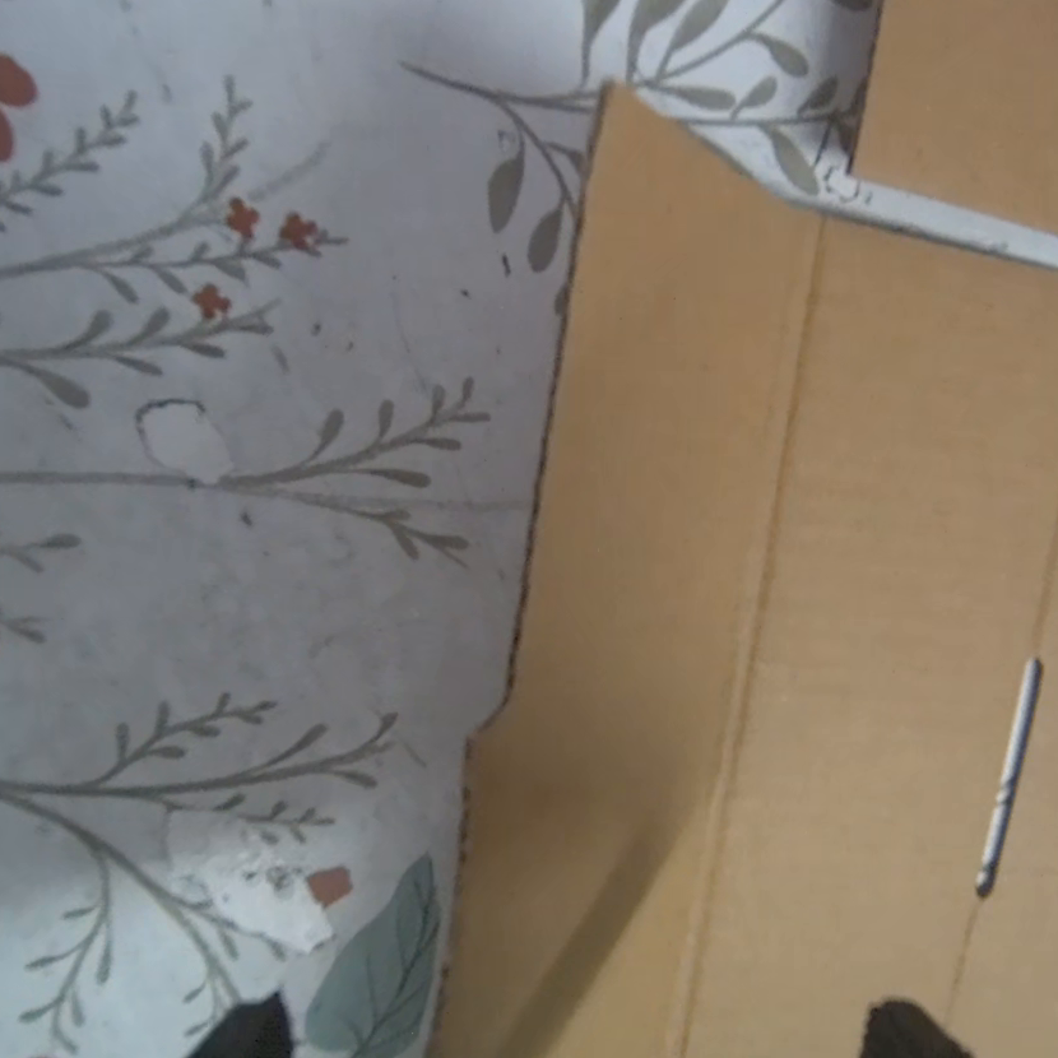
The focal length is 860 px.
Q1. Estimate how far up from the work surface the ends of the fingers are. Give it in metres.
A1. 0.030 m.

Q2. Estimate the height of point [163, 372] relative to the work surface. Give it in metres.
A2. 0.000 m.

